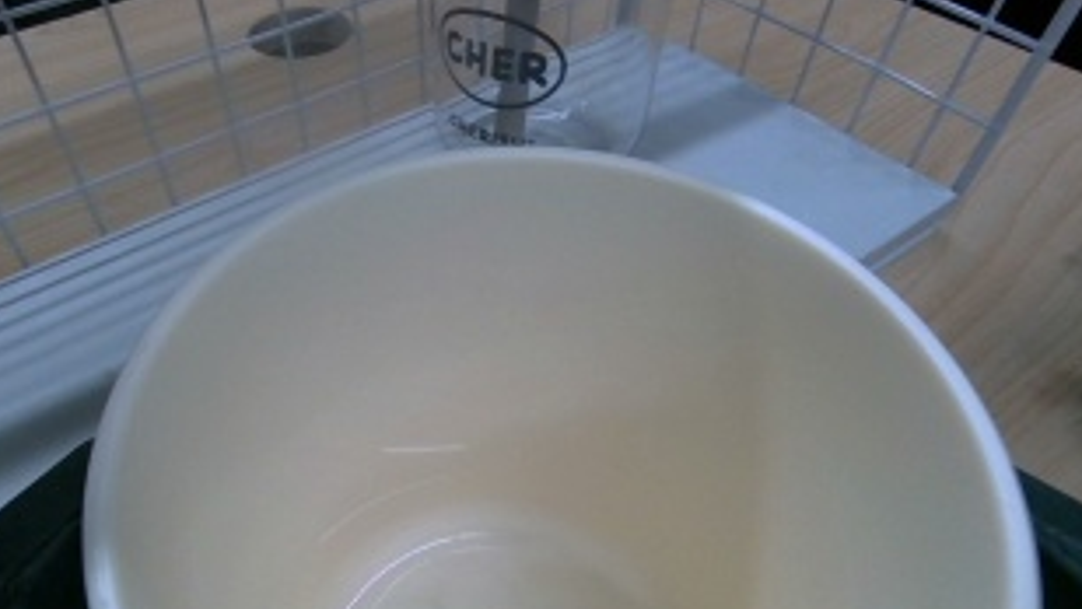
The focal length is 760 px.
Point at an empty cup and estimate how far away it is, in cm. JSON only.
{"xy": [555, 498], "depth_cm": 12.9}
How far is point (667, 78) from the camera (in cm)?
30.0
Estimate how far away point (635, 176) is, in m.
0.09
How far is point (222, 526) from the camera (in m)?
0.09
